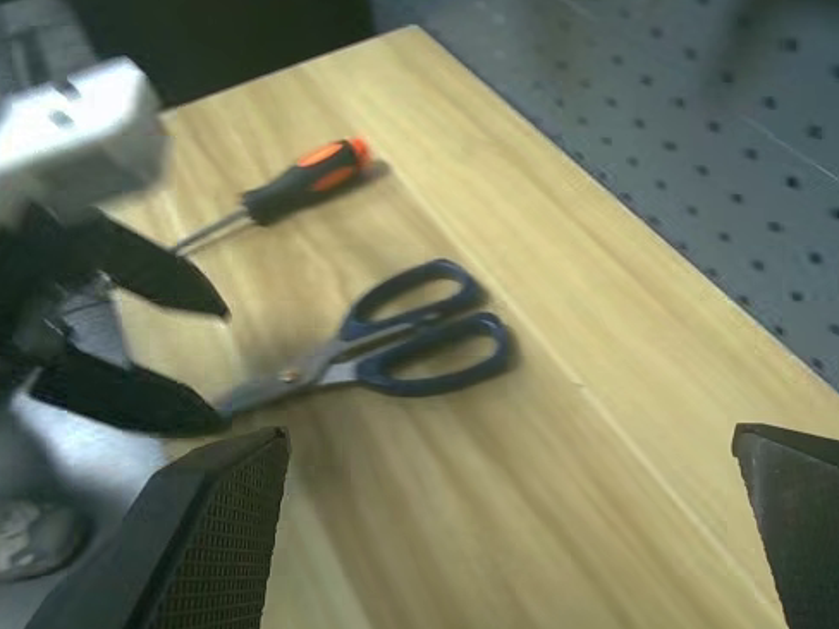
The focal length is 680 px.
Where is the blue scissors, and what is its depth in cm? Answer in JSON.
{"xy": [367, 349], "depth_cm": 35.8}
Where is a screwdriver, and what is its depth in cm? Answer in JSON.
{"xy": [332, 167], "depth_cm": 42.4}
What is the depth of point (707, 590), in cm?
27.7
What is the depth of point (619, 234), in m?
0.392
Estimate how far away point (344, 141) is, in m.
0.426
